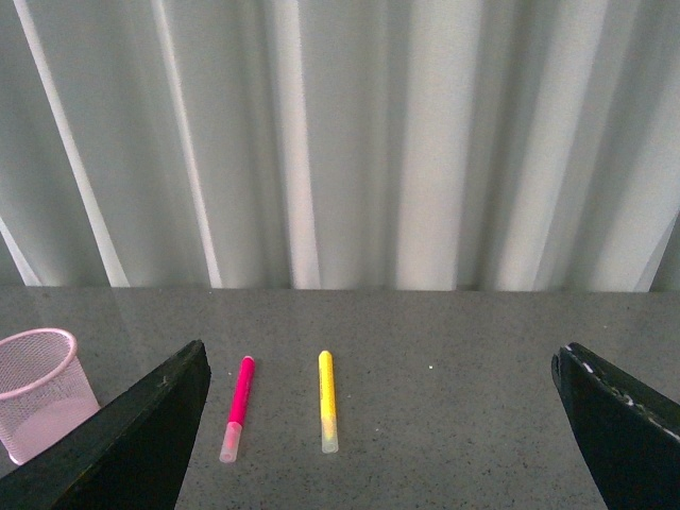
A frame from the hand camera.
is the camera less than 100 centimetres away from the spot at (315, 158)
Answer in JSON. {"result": true}
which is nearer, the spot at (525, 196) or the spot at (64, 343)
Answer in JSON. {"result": "spot at (64, 343)"}
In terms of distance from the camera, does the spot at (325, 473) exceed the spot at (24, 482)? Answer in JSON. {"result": true}
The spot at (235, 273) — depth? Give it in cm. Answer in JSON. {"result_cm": 67.0}
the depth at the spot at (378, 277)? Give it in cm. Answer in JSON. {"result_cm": 69.8}
